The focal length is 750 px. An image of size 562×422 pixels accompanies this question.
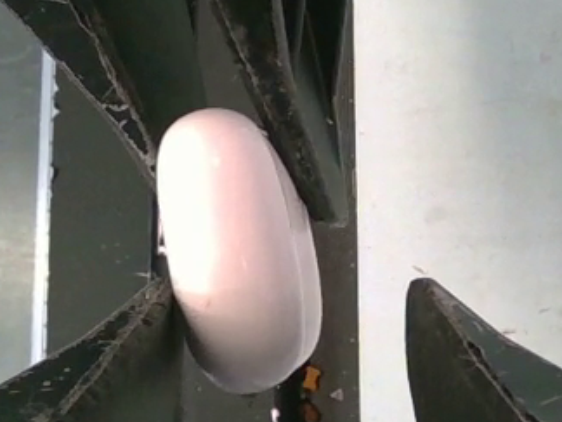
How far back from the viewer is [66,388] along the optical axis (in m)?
0.092

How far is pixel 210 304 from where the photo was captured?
13.0cm

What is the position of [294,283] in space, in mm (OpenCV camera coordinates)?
(2, 13, 133)

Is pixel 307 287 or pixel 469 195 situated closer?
pixel 307 287

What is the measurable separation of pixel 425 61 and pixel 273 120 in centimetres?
17.2

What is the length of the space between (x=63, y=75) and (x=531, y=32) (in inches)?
8.73

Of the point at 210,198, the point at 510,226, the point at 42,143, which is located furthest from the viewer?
the point at 42,143

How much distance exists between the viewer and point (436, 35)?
0.300 metres

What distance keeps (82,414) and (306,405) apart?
0.239 m

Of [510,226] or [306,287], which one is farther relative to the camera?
[510,226]

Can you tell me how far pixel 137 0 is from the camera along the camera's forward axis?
6.29 inches

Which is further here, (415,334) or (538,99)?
(538,99)

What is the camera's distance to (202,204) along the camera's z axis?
132 mm

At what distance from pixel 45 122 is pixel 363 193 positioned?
0.168 meters

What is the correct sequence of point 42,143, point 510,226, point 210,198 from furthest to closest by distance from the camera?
1. point 42,143
2. point 510,226
3. point 210,198

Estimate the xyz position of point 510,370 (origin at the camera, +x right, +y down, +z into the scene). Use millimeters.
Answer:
(30, 21, 95)

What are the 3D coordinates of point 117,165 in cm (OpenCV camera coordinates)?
(-7.6, -2.1, 35.2)

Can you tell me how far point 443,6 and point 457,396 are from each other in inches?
9.12

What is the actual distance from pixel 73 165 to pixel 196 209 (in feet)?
0.810

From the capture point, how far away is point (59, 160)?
36.6 cm

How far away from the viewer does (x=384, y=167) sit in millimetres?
303

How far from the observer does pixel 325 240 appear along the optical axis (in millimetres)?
314

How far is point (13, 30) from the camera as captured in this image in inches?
15.32
